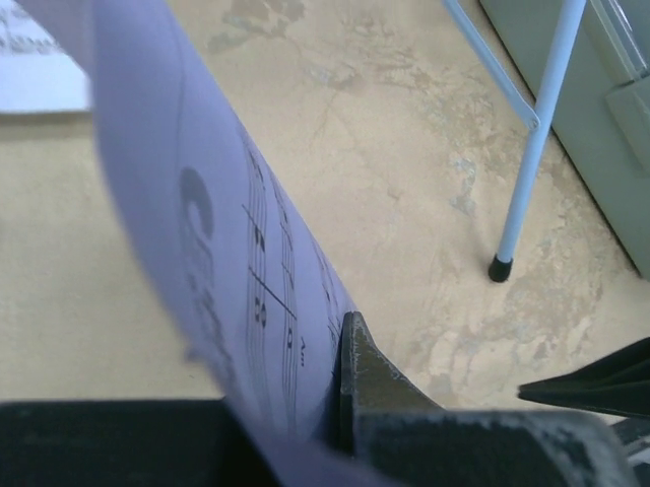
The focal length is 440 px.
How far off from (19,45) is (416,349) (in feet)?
1.113

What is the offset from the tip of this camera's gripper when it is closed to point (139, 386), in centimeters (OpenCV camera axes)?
(-12.3, 6.5, 13.9)

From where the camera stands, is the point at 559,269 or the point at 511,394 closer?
the point at 511,394

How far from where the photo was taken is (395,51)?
394 mm

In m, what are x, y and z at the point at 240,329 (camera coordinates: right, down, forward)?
(-0.016, 0.016, 0.085)

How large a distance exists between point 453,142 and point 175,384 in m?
0.311

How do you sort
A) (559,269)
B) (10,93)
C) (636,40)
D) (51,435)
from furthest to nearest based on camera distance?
(559,269) > (636,40) > (10,93) > (51,435)

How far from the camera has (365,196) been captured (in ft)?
1.198

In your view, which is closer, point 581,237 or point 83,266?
point 83,266

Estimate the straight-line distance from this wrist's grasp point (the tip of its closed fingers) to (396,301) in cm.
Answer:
22.5

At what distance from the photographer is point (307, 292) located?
0.371 ft

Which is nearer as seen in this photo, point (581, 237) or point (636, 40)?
point (636, 40)

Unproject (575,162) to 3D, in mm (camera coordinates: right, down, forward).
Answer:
(277, -89, 459)

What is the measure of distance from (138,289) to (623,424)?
51.4 cm

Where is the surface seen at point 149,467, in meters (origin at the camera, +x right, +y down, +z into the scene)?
(-0.012, 0.016, 0.031)

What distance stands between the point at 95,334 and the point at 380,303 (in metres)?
0.202

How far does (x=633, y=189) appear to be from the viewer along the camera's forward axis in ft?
1.368

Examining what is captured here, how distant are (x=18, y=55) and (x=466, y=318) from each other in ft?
1.221

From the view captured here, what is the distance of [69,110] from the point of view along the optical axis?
26.9 cm

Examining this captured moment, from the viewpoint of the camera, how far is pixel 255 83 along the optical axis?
340 millimetres

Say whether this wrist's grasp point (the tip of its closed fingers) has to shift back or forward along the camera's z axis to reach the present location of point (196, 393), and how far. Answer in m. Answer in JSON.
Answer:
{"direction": "forward", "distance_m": 0.151}

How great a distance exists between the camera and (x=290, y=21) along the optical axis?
35.8 cm

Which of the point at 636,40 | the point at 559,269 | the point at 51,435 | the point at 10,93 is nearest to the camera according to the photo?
the point at 51,435

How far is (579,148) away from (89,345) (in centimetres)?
47.3

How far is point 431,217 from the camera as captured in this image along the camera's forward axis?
38.8 cm

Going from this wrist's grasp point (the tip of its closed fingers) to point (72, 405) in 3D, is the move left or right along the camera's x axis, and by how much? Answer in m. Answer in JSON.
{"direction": "left", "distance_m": 0.026}

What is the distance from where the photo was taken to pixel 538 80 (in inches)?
17.01
